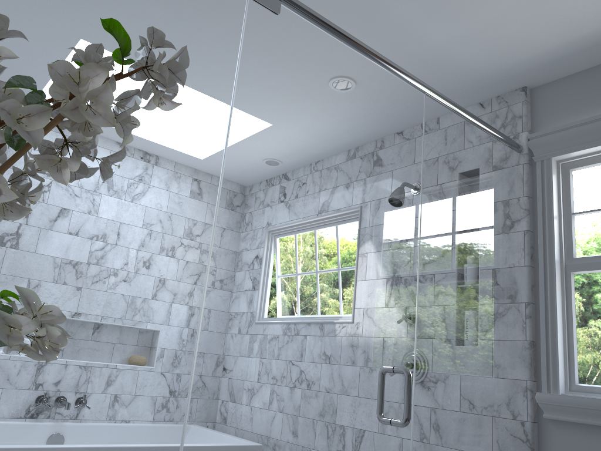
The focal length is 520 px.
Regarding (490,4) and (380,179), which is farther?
(380,179)

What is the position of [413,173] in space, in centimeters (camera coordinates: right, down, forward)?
(126, -58, 582)

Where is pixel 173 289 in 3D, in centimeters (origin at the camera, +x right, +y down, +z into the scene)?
(-133, 67, 545)

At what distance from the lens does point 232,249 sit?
6017mm

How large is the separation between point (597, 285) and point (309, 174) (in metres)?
10.7

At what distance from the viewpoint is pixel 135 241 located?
555 cm

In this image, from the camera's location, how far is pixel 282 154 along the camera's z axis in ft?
20.1

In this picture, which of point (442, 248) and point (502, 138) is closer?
point (502, 138)

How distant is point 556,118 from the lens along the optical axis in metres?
2.40

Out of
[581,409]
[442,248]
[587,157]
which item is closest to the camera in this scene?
[581,409]

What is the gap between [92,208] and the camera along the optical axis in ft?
18.2

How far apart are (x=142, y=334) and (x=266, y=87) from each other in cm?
291

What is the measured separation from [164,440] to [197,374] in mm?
688

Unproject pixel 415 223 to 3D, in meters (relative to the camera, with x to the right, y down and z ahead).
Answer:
(1.20, -0.02, 5.46)

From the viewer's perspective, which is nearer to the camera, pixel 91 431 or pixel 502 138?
pixel 502 138

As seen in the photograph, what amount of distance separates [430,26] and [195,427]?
3985 millimetres

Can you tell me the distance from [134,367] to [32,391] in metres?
0.86

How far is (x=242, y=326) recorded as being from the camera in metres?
5.39

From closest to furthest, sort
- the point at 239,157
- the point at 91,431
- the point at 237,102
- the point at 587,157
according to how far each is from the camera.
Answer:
the point at 587,157, the point at 91,431, the point at 237,102, the point at 239,157

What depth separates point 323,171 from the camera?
610cm

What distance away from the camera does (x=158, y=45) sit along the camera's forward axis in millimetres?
768

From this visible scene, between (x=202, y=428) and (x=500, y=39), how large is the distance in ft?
13.1

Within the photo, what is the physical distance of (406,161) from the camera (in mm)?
5924
